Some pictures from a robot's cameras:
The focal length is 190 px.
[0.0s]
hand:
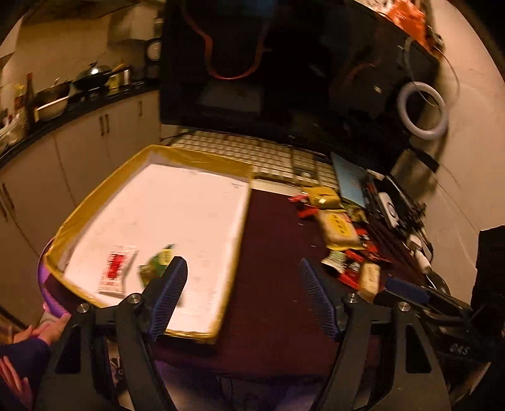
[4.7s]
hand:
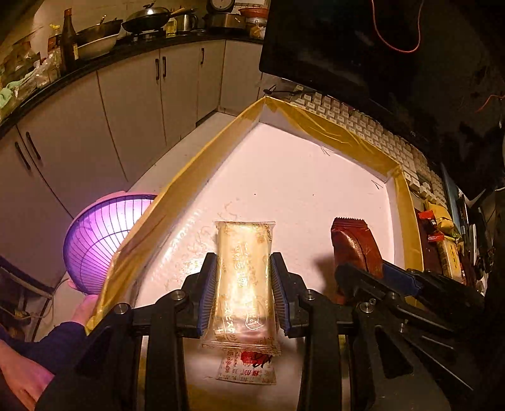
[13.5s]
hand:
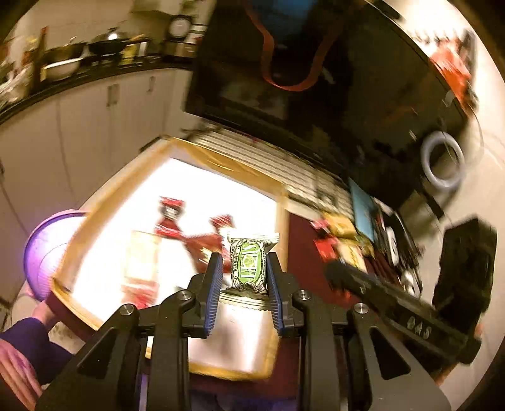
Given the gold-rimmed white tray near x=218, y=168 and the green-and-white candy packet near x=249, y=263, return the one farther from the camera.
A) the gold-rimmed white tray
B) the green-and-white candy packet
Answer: A)
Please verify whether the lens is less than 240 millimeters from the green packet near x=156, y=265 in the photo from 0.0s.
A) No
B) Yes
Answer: B)
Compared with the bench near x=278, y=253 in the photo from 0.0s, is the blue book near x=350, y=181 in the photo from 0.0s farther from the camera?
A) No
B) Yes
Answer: B)
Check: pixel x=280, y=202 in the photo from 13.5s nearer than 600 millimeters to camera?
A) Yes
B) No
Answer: A)
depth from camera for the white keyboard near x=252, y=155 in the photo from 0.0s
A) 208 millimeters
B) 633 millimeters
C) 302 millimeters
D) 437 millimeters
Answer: D)
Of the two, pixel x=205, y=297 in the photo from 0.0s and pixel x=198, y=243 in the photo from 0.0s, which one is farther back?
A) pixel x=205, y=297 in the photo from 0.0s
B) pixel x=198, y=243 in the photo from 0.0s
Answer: B)
